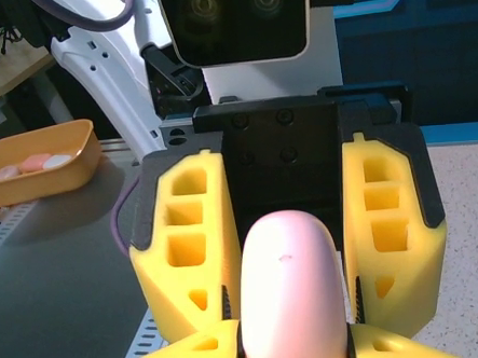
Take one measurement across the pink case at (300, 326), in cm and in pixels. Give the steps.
True span ≈ 1.9 cm
Edge pixels: (242, 326), (346, 326)
Apparent span = 346 - 242 = 104 px
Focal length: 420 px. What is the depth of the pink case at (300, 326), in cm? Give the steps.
Distance = focal length × true span / apparent span = 420 × 1.9 / 104 = 7.7 cm
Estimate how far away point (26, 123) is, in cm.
181.6
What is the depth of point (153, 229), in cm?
11.8
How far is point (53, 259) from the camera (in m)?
0.649
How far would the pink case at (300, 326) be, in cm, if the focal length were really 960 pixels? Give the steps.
Distance = focal length × true span / apparent span = 960 × 1.9 / 104 = 17.5 cm
